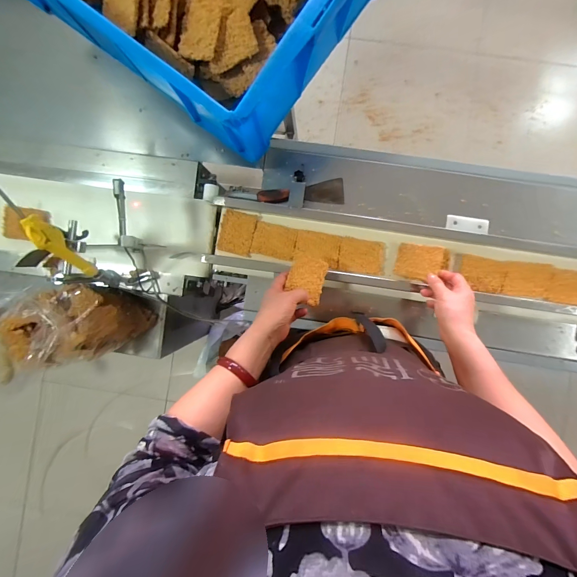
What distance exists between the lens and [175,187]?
2.132 feet

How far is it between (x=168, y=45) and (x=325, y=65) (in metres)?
1.10

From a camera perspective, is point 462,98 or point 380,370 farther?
point 462,98

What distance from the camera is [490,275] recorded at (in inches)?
22.25

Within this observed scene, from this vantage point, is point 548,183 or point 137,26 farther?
point 548,183

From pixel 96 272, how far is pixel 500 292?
79.5cm

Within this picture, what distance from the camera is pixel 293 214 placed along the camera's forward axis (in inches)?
23.53

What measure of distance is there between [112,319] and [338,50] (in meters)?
1.42

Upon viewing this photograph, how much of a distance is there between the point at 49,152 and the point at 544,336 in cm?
117.5

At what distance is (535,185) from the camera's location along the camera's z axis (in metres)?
0.54

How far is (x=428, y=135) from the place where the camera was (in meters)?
1.24

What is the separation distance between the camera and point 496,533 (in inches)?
6.26

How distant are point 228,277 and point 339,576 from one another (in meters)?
0.54

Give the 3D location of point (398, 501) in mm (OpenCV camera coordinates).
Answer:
(64, 122, 171)

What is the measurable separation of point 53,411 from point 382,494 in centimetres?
159.0

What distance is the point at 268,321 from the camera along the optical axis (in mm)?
465

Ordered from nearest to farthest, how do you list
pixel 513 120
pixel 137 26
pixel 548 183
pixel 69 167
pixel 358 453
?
pixel 358 453 < pixel 137 26 < pixel 548 183 < pixel 69 167 < pixel 513 120

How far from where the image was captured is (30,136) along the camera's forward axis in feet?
2.49

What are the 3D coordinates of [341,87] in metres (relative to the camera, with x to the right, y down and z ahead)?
(0.248, -0.918, 1.301)

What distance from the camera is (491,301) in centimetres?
57.7

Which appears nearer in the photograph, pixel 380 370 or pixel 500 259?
pixel 380 370

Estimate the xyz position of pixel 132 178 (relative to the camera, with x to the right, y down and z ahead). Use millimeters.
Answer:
(-344, -249, 681)

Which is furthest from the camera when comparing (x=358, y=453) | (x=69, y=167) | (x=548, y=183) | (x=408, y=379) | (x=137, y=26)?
(x=69, y=167)
